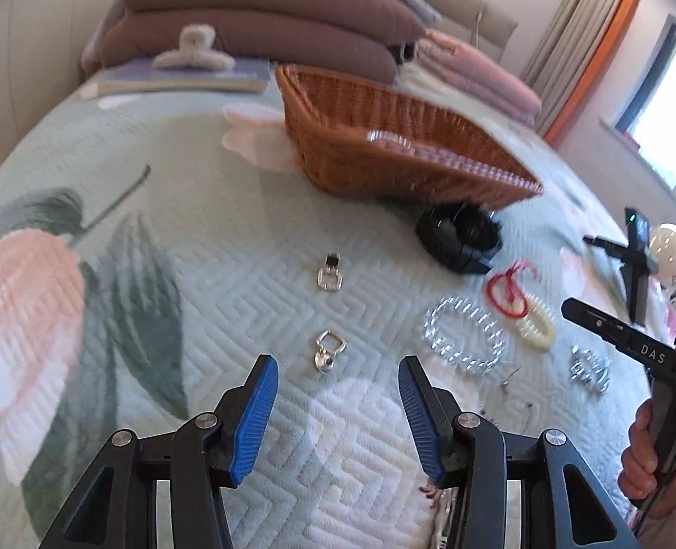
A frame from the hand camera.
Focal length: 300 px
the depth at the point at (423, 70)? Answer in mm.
Approximately 1102 mm.
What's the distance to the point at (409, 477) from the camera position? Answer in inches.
4.9 in from the camera.
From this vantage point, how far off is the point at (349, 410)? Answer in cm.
Looks like 13.9 cm.
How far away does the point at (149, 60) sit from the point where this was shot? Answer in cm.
Close to 34.1 cm.
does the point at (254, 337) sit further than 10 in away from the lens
No
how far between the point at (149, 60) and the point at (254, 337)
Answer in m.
It comes to 0.526 m.
